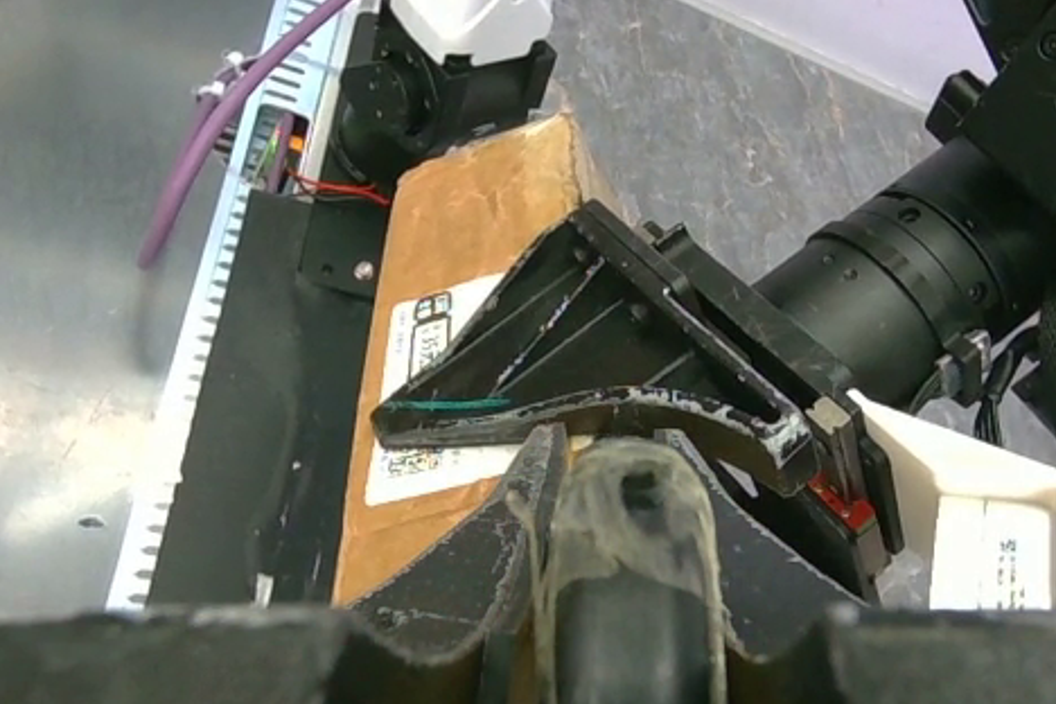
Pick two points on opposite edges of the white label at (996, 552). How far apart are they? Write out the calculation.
Real size ≈ 2.2 cm
Endpoints: (935, 552), (1050, 552)
Size in the image = 1050 - 935 = 115 px
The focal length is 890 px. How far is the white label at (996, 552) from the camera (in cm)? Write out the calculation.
Distance from the camera = focal length × real size / size in the image = 890 × 2.2 / 115 = 17.0 cm
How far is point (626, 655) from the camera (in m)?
0.070
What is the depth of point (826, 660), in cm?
3.7
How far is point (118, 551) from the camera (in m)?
0.408
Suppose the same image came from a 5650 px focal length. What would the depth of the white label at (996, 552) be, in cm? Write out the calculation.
Distance from the camera = focal length × real size / size in the image = 5650 × 2.2 / 115 = 108.1 cm
